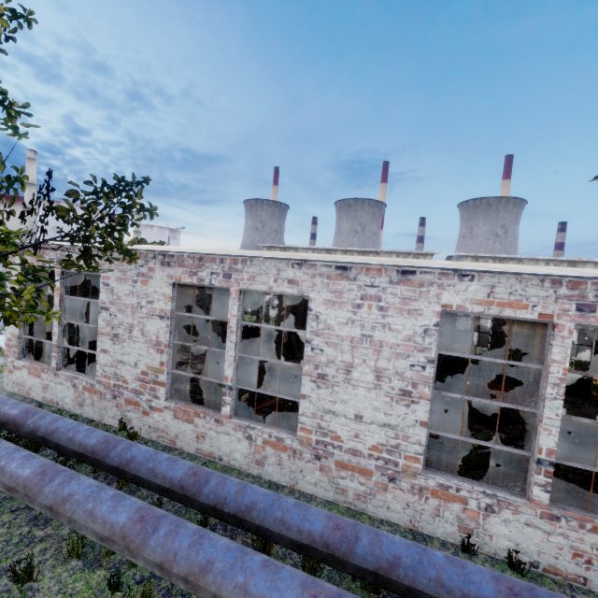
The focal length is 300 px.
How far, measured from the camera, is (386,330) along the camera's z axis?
5852mm

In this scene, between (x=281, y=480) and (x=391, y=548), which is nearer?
(x=391, y=548)

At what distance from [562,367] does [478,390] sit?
32.8ft

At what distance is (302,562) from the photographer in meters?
4.72

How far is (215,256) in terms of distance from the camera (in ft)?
23.5

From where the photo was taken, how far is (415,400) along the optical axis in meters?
5.70

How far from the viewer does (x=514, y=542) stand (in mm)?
5195

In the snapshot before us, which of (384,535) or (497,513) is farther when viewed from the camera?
(497,513)

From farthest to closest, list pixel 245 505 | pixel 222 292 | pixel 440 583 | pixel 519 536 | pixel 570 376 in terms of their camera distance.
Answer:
pixel 570 376 → pixel 222 292 → pixel 519 536 → pixel 245 505 → pixel 440 583

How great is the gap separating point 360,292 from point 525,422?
544cm

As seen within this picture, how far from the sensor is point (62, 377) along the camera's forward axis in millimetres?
9211

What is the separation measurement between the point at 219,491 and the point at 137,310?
535 cm

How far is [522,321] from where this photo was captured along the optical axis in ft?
49.8

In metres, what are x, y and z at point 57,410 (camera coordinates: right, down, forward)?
(-7.35, 3.40, 9.10)

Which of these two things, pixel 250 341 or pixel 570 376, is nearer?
pixel 570 376

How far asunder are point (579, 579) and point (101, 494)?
25.1ft

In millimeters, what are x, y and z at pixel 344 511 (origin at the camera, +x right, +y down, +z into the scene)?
(919, 4313, 6066)

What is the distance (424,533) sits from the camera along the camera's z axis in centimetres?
568

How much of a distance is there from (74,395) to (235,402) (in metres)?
5.51

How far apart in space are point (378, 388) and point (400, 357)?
0.76 metres

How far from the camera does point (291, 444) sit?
21.7 feet

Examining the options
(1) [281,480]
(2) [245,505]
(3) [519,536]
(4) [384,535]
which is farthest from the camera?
(1) [281,480]

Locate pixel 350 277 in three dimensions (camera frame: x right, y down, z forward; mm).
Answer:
(1052, -446, 6066)
